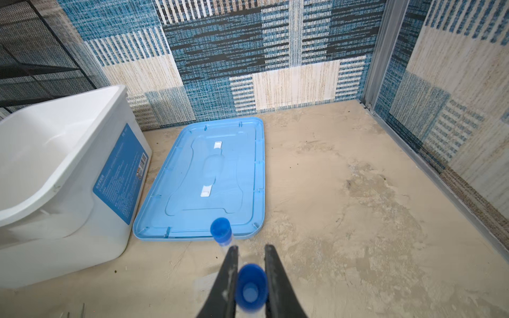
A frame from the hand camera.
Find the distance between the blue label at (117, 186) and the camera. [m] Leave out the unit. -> 0.322
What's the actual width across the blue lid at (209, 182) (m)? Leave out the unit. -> 0.251
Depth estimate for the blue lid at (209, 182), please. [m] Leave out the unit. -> 0.390
